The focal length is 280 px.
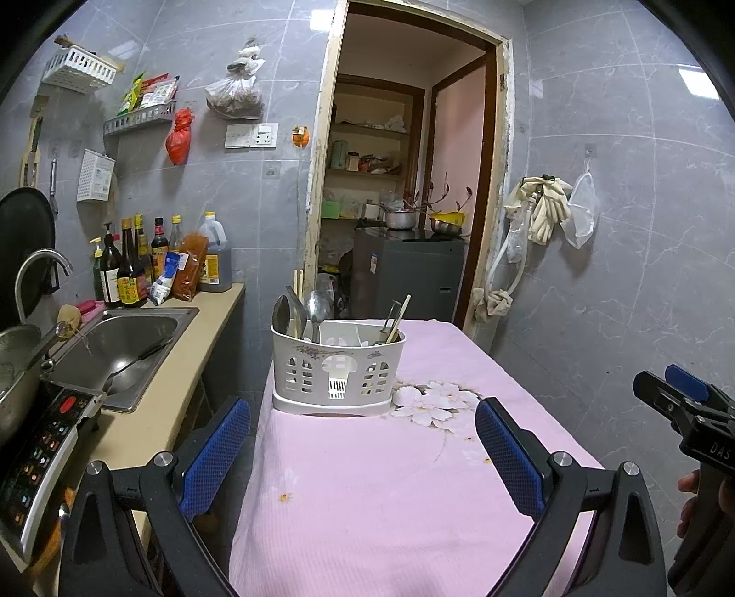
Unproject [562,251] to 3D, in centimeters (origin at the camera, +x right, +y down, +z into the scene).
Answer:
(70.8, -24.5, 80.4)

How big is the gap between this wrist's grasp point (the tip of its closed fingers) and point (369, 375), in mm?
260

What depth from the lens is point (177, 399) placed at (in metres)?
0.370

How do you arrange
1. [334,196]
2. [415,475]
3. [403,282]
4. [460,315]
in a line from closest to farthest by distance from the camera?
[415,475]
[460,315]
[403,282]
[334,196]

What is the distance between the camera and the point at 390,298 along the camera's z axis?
4.754ft

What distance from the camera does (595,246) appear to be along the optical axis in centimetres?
65.6

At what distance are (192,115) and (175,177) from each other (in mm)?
218

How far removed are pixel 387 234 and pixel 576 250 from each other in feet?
3.198

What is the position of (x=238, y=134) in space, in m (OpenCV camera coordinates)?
(-0.397, -0.586, 0.689)

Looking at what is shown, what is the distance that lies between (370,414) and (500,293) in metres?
0.824

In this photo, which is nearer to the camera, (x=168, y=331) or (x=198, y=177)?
(x=168, y=331)

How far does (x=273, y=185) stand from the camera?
799mm

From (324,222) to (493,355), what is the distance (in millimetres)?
1538

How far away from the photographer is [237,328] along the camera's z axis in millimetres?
965

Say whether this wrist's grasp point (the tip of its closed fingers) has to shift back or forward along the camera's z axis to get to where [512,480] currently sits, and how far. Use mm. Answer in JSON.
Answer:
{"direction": "back", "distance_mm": 59}

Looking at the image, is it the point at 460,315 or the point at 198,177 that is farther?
the point at 460,315

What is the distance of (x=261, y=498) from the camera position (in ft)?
0.865

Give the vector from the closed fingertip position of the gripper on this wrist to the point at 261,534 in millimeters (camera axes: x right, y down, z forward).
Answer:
(-106, 188, 86)

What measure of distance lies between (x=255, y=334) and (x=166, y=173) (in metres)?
0.675

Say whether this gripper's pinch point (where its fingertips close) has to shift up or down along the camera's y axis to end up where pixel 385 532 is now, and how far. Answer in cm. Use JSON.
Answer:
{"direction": "down", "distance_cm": 19.1}

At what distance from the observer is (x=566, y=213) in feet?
2.301

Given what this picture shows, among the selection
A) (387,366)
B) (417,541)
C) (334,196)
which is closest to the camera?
(417,541)

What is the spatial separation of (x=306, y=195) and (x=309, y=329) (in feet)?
1.990

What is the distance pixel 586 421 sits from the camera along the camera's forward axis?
67.0 centimetres

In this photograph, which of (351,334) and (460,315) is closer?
(351,334)

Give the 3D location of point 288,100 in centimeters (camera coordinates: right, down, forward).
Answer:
(-24.2, -70.3, 68.1)

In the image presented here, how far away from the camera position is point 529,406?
453mm
